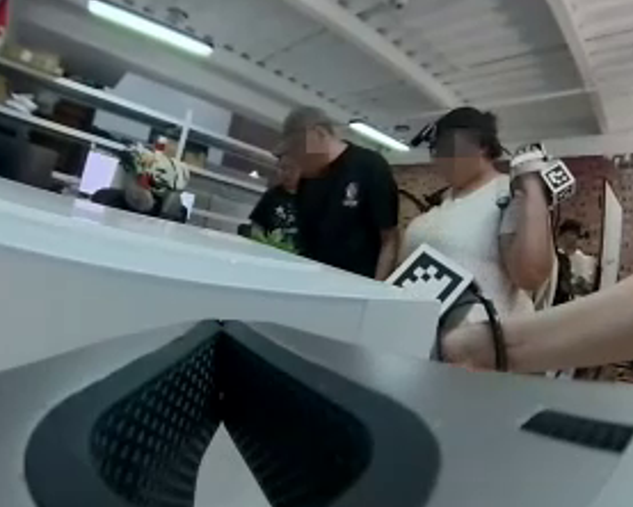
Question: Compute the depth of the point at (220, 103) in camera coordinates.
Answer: About 384.8 centimetres from the camera.

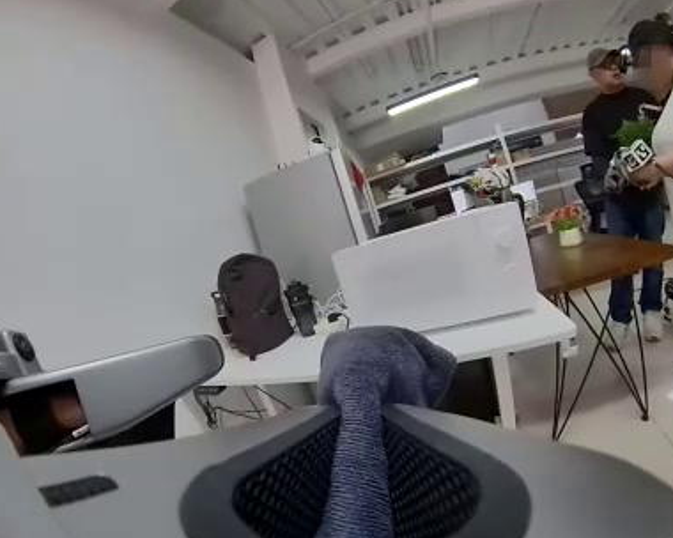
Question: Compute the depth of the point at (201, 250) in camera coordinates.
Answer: About 112.3 centimetres from the camera.

